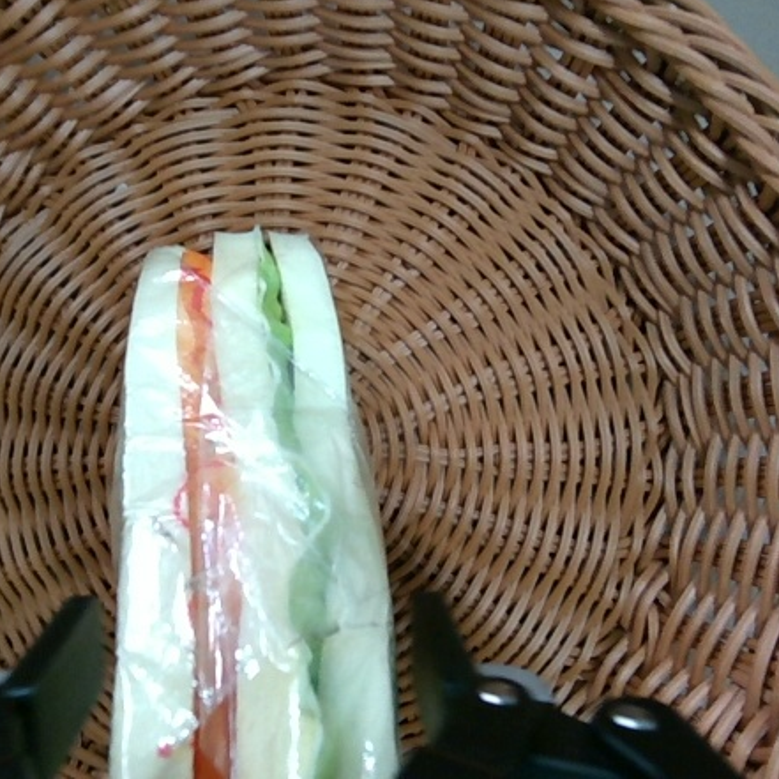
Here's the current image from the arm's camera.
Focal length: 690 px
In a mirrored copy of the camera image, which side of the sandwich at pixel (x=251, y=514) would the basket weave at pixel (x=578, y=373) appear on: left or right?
left
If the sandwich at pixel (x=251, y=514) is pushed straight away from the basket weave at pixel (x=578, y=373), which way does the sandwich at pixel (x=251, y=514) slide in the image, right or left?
left
